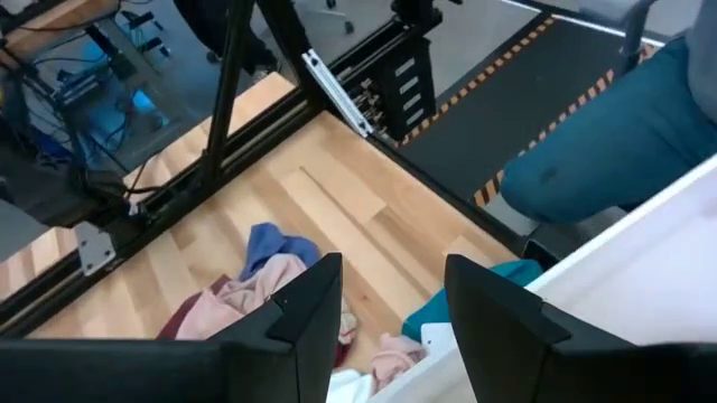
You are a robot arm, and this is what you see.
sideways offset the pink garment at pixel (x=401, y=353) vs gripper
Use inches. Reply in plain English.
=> The left/right displacement of the pink garment at pixel (x=401, y=353) relative to the tool tip is 1.0 inches to the right.
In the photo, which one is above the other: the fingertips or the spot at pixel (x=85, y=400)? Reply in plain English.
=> In the photo, the fingertips are above the spot at pixel (x=85, y=400).
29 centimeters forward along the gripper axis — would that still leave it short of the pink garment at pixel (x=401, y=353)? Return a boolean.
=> False
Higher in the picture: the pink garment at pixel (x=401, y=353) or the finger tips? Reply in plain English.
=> The finger tips are higher in the picture.
